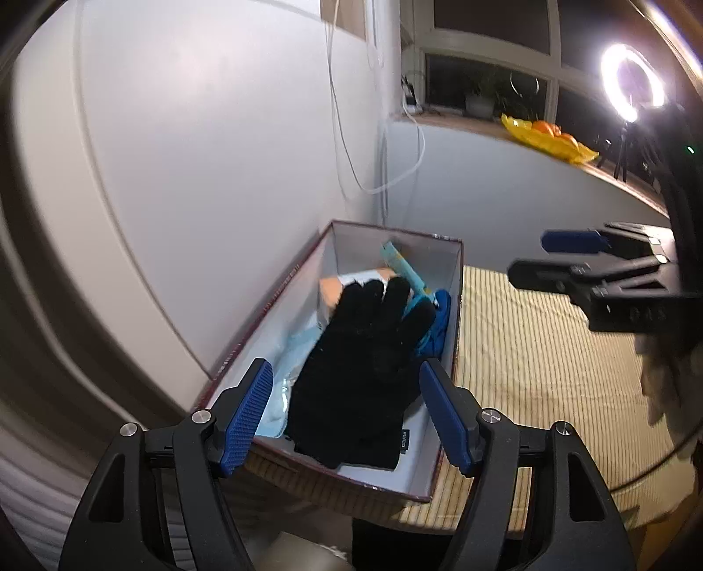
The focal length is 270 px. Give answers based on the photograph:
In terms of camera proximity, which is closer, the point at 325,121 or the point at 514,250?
the point at 325,121

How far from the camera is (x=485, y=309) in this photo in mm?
365

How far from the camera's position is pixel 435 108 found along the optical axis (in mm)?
1026

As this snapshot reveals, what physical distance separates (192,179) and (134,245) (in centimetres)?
6.1

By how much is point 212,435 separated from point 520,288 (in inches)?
6.21

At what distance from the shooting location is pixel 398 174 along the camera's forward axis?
24.88 inches

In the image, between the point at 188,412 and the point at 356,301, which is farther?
the point at 356,301

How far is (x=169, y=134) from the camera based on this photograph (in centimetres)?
11.8

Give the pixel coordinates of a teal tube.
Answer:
(402,270)

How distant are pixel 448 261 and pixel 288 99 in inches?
11.11

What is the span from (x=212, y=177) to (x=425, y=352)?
0.262 meters

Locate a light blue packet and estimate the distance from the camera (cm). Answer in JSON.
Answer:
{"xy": [290, 352], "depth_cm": 29.1}

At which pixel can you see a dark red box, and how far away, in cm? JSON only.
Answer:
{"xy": [457, 308], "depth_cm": 24.5}

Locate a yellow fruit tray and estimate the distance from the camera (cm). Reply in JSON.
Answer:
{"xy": [549, 141], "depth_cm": 41.8}

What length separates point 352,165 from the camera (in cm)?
44.2

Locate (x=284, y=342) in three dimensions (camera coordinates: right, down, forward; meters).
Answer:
(-0.072, 0.059, 0.303)

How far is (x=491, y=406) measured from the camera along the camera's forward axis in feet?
0.837

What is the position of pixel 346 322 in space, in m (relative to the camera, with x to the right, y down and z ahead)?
(0.000, 0.031, 0.276)

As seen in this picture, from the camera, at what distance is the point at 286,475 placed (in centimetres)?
21.6

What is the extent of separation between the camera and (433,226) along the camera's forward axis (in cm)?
69.2

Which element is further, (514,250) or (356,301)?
(514,250)

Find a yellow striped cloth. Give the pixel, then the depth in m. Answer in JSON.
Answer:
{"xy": [536, 352], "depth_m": 0.300}

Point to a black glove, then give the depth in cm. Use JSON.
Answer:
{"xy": [365, 369], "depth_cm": 24.5}
